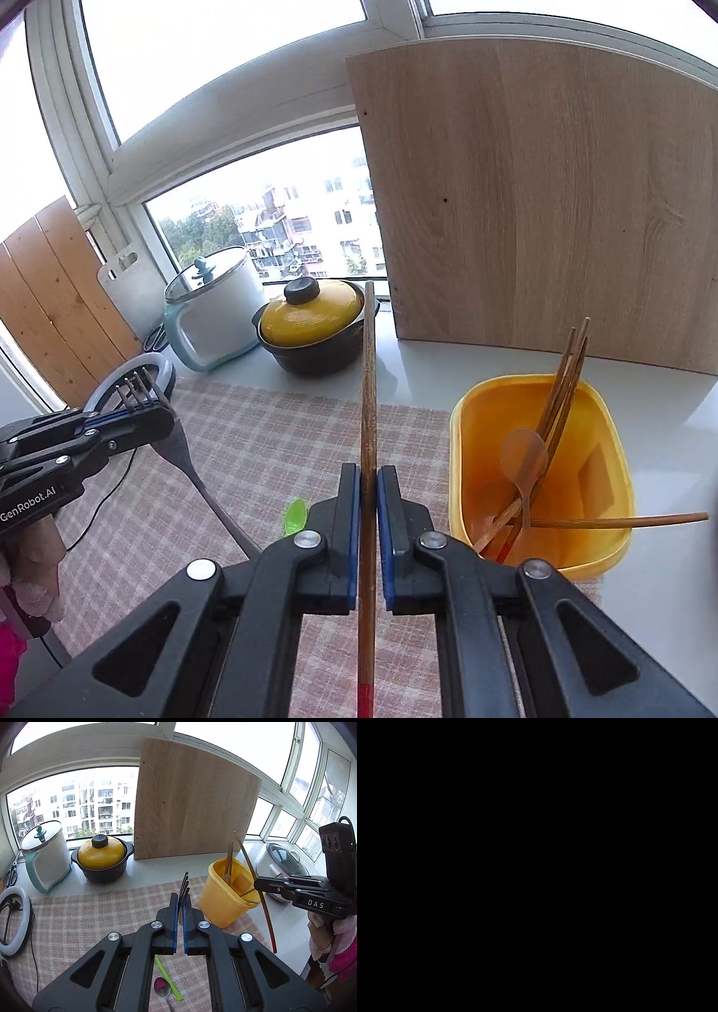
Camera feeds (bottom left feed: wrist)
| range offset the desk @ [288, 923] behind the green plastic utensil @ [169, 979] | 16.7 cm |
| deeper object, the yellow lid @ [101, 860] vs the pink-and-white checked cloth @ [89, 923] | The yellow lid |
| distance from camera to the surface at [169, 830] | 47.2 cm |
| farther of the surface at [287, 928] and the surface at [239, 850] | The surface at [239, 850] |
